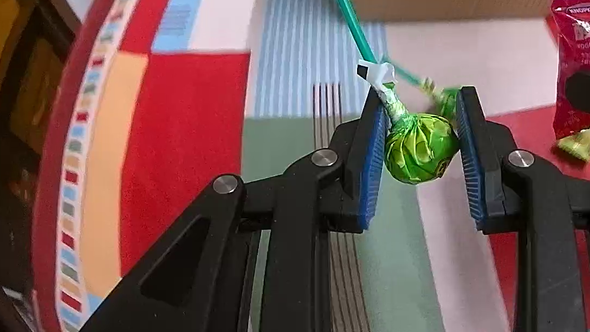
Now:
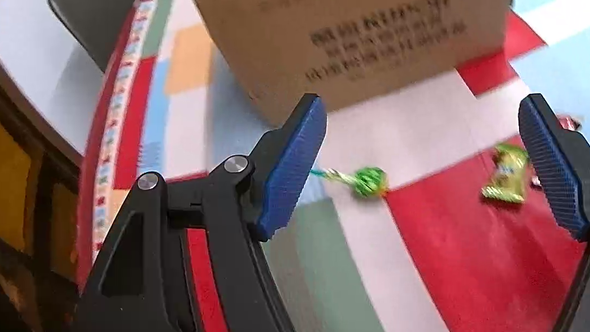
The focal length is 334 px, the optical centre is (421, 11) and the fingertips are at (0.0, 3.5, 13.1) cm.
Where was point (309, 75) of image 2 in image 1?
out of view
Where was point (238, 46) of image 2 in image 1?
out of view
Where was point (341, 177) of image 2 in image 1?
[433, 91]
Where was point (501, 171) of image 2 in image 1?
[581, 127]
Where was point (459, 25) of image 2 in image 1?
out of view
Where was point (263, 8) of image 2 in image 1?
out of view
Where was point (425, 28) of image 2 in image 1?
out of view
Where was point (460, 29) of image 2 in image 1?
out of view
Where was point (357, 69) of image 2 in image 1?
out of view
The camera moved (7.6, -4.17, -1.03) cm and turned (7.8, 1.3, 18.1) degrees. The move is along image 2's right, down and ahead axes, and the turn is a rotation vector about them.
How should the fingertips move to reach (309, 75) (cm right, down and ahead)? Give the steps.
Match in image 1: out of view, so can't triangulate
Depth by eye: about 23.8 cm
Right of the camera: about -8.4 cm
Down from the camera: about 4.8 cm
Offset = (right, down, depth) - fingertips = (-8.4, 4.8, 23.8) - (0.0, 3.5, 13.1) = (-8.4, 1.3, 10.7) cm
Would the fingertips close on that exact spot? no
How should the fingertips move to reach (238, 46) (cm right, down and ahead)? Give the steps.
Match in image 1: out of view, so can't triangulate
Depth by eye: about 19.9 cm
Right of the camera: about -12.3 cm
Down from the camera: about 2.3 cm
Offset = (right, down, depth) - fingertips = (-12.3, 2.3, 19.9) - (0.0, 3.5, 13.1) = (-12.3, -1.2, 6.8) cm
Would the fingertips close on that exact spot? no
